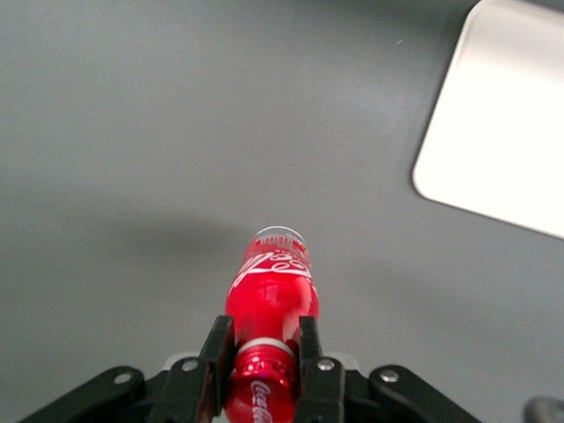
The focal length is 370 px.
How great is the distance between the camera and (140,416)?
0.264ft

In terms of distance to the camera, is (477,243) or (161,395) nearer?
(161,395)

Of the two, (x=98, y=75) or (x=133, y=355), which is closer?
(x=98, y=75)

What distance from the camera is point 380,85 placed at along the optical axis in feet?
1.557

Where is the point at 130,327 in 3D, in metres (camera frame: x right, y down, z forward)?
(-0.221, 0.169, 0.536)

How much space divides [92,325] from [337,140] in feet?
1.441

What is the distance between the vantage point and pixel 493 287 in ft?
1.744

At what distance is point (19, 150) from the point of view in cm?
48.5

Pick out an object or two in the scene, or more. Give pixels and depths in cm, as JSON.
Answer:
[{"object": "bottle", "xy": [273, 284], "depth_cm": 16.6}]

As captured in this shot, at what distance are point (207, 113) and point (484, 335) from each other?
1.691 feet

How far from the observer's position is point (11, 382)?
0.550 meters

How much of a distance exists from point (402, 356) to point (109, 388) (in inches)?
21.08

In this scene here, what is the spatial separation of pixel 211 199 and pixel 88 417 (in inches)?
16.46

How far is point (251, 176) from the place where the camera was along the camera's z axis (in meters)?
0.496

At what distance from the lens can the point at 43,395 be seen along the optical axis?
555mm

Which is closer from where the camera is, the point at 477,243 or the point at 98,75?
the point at 98,75

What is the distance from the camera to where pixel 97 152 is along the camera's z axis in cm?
48.7

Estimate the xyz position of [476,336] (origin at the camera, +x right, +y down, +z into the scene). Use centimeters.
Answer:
(29.3, 18.9, 54.7)
